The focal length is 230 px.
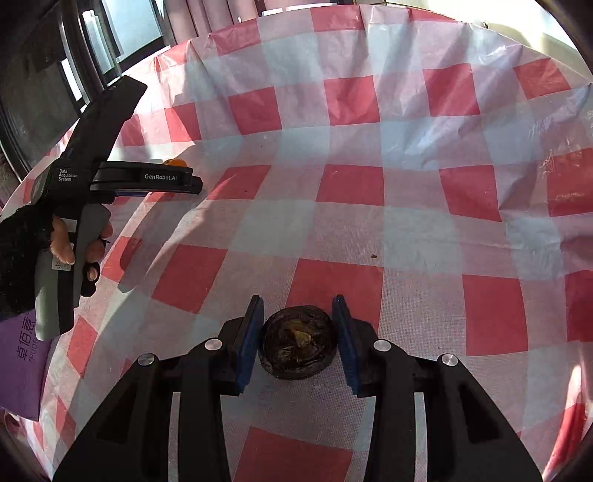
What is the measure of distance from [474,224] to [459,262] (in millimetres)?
45

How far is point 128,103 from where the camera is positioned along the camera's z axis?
0.364ft

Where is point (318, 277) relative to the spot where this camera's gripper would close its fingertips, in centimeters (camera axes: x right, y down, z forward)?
(1.2, -1.7, 1.5)

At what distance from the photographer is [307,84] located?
0.657 ft

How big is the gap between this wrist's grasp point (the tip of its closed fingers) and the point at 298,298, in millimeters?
11

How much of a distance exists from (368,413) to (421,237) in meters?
0.121

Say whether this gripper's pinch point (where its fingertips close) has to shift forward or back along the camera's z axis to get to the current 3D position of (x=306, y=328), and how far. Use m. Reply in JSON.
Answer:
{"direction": "back", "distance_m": 0.031}

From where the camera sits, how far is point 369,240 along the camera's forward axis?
0.154 meters

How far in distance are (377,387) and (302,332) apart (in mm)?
43

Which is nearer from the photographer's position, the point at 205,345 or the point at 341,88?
the point at 205,345

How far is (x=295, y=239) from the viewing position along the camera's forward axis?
166 millimetres

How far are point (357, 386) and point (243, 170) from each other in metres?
0.231

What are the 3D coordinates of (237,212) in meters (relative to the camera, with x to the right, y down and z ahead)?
(-0.053, -0.031, 0.196)

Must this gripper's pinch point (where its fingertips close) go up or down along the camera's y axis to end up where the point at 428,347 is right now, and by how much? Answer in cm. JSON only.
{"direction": "down", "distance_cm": 2.0}

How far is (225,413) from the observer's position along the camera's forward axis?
100 mm

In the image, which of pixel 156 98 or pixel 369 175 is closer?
pixel 369 175

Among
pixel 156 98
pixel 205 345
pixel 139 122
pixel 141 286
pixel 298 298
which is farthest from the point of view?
pixel 139 122

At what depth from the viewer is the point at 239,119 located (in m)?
0.241

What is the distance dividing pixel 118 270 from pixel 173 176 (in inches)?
4.87

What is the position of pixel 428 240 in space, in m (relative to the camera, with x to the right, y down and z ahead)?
(0.094, -0.005, 0.145)

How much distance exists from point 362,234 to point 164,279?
162mm

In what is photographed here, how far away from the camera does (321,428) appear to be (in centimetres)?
9.0

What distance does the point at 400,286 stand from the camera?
0.426 feet

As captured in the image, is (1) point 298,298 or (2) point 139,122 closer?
(1) point 298,298

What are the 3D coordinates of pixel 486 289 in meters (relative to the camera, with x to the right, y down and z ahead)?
(0.127, 0.029, 0.113)

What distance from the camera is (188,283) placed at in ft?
0.524

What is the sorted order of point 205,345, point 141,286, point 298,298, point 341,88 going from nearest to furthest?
point 205,345
point 298,298
point 141,286
point 341,88
